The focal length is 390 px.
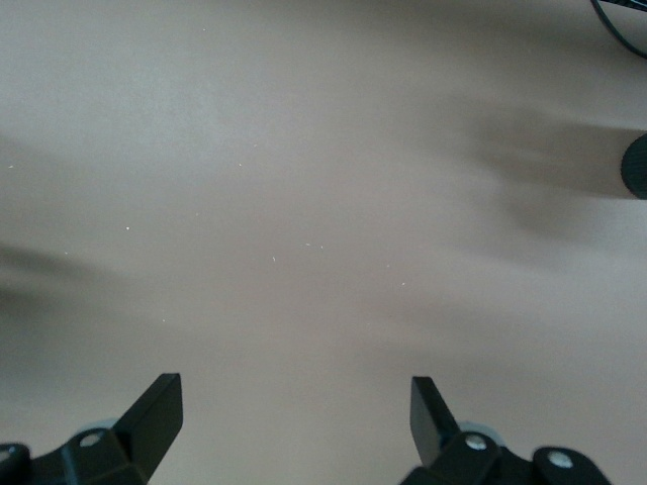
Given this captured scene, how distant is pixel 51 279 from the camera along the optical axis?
1.902 feet

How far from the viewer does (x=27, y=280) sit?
22.85 inches

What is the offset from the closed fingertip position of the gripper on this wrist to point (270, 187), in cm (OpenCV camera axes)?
(-6.8, -14.0, 39.2)

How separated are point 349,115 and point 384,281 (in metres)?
0.240

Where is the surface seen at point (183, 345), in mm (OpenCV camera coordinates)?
(-216, 153, 590)

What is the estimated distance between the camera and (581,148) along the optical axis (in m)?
0.542

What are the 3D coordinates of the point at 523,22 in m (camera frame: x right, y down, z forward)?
(0.265, -0.298, 0.521)

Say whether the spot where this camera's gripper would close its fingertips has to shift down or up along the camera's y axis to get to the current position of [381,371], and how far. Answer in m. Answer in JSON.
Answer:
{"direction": "down", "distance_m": 0.133}

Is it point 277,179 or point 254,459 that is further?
point 254,459

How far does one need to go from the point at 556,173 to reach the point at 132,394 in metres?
0.710

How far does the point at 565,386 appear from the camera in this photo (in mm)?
589

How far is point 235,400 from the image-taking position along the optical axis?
0.600m

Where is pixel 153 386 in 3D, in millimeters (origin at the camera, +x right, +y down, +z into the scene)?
(-61, 50, 137)

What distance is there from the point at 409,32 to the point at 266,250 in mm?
359

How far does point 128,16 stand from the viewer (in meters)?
0.528

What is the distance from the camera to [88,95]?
1.782 feet

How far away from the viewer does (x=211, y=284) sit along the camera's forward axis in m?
0.577

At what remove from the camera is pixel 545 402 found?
1.946 ft

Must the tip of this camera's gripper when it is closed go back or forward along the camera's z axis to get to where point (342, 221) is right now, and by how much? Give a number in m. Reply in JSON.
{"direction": "forward", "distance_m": 0.398}

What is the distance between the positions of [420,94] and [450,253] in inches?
8.92

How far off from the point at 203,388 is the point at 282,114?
0.426 metres

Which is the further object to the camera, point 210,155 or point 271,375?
point 271,375

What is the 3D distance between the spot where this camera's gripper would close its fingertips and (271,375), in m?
0.458

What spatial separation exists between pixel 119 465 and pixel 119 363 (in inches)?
22.78
